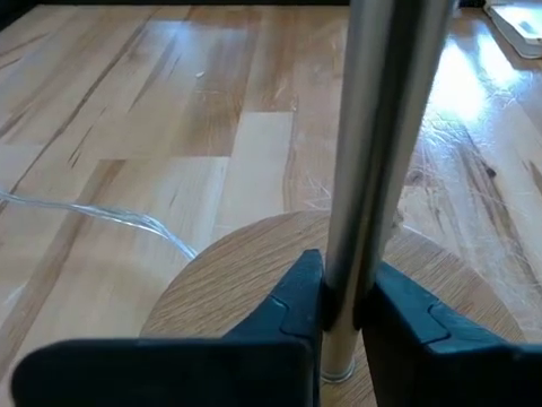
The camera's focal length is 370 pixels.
### Does the spot at pixel (6, 80) lie farther from the camera than the spot at pixel (137, 305)? Write 1 for yes and 0 for no.
1

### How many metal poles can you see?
I can see one metal pole.

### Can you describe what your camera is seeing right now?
My dark gripper fingers are around a shiny metal pole that rises from a round wooden disc on a wood-plank surface, with a clear cord lying off to the left.

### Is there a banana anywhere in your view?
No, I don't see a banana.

### Give me the direct distance from the lamp stem @ (383, 148) to the spot at pixel (294, 51).
32.4cm.

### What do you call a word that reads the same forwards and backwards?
A palindrome

